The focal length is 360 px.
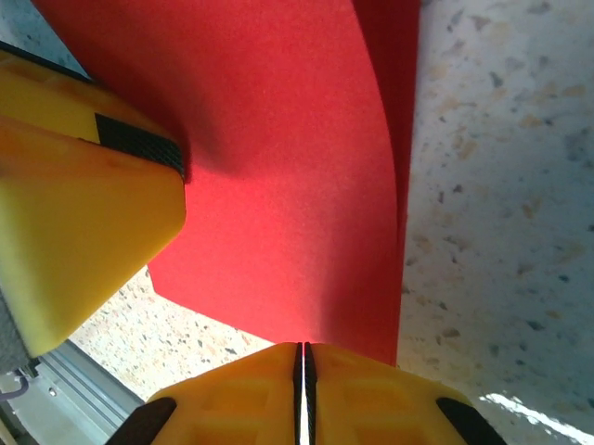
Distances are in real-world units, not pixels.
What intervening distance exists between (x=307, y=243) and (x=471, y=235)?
3.7cm

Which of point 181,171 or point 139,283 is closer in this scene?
point 181,171

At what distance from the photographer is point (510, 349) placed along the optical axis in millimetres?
69

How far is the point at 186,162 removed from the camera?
0.098 meters

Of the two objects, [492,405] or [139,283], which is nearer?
[492,405]

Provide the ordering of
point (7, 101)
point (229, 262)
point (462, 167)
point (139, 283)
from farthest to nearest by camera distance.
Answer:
point (139, 283) > point (229, 262) > point (7, 101) > point (462, 167)

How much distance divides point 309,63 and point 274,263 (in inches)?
1.99

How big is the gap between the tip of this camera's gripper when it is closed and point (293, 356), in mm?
15

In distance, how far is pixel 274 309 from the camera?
0.105 m

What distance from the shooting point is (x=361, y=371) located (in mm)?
72

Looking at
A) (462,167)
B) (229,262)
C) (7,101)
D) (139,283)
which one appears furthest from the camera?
(139,283)

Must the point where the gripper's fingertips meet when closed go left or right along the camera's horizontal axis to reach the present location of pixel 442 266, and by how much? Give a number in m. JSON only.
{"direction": "right", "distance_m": 0.026}

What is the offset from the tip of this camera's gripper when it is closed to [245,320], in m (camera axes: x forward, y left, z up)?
(0.023, 0.018, 0.005)

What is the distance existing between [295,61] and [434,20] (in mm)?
26

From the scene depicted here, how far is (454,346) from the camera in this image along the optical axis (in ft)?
0.249

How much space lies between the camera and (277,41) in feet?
0.224

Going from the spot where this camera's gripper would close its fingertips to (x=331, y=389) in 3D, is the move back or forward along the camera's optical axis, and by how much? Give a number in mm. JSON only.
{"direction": "back", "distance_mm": 28}

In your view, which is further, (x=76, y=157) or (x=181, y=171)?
(x=181, y=171)

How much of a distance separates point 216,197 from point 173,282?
0.050 metres

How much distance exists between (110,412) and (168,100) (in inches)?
11.01

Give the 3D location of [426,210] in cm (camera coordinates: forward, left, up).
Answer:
(6.7, -2.4, 0.3)

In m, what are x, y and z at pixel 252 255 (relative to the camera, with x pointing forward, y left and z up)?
(0.100, 0.012, -0.008)

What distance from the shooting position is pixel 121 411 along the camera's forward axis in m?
0.260

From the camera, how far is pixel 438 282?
72mm

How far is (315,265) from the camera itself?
89mm

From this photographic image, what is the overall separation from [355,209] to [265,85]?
3.1 cm

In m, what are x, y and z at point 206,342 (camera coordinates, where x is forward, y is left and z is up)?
(0.139, 0.035, -0.045)
